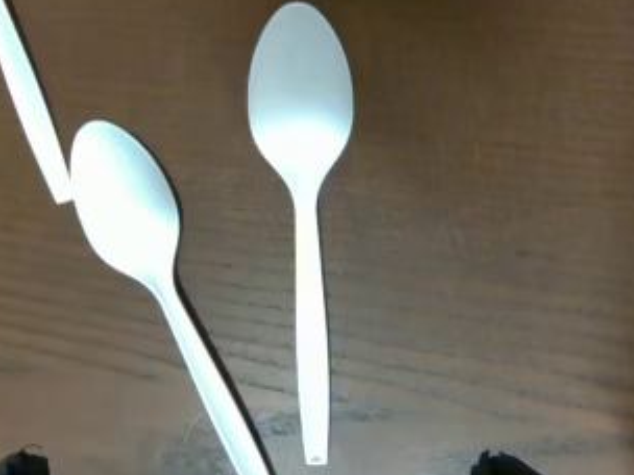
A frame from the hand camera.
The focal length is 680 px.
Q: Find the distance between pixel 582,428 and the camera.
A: 0.252 meters.
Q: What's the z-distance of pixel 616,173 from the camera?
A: 0.243 meters.
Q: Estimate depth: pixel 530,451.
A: 0.254 meters.
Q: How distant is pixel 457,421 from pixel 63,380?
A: 0.153 meters.
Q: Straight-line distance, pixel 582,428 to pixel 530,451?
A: 0.020 meters.
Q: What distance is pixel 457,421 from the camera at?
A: 0.254 meters.
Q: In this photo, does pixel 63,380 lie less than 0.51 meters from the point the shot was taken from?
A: Yes.
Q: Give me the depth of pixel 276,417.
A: 0.257 meters.
